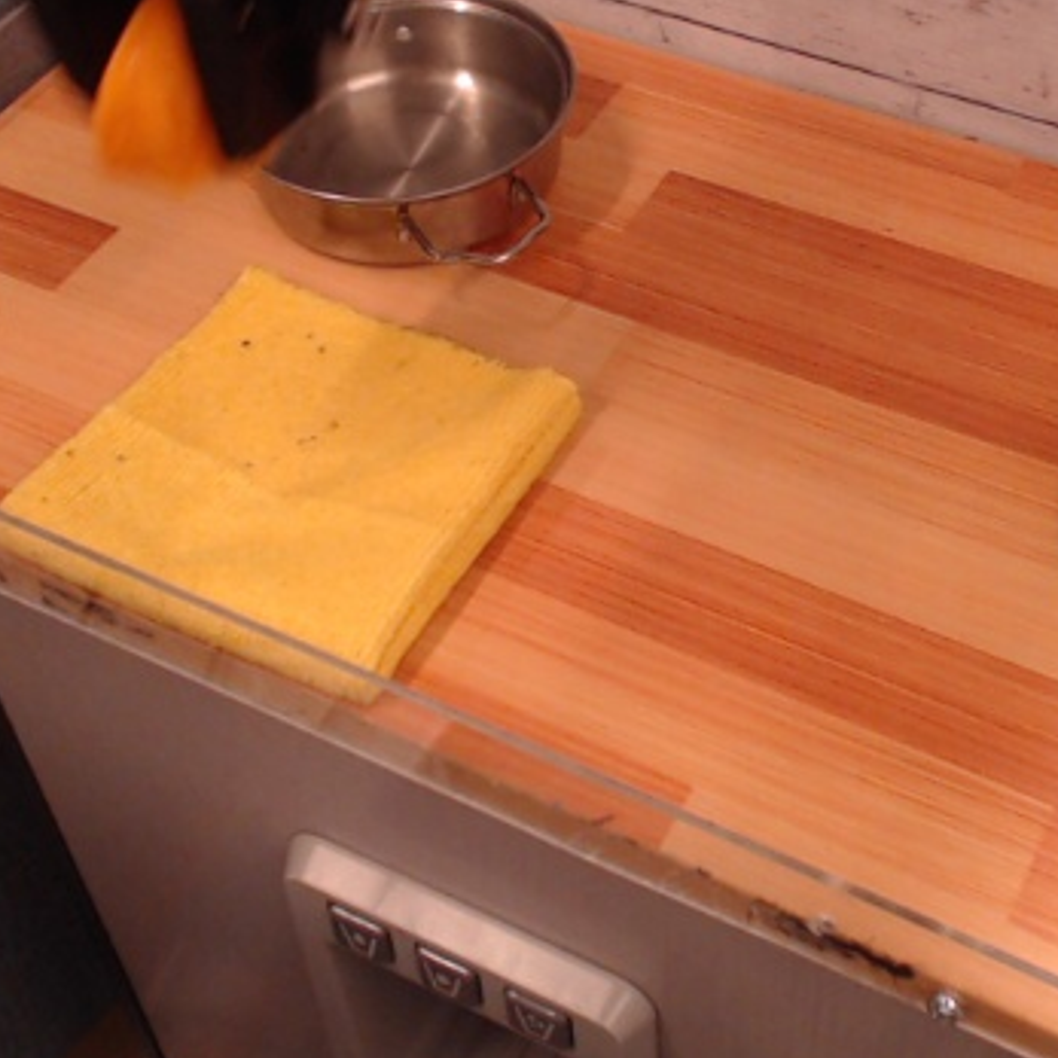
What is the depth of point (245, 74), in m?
0.36
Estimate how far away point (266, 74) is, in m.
0.38
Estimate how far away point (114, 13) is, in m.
0.40
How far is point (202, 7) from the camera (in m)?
0.35
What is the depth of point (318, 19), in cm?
35.4
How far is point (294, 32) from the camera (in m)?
0.36
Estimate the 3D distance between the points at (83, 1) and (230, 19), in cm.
5.1
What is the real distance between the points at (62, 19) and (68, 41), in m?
0.006
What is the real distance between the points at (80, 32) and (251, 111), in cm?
4.7
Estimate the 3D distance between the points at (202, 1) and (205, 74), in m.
0.02
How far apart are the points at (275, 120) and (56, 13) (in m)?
0.05
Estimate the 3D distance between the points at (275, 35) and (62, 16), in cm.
5.1
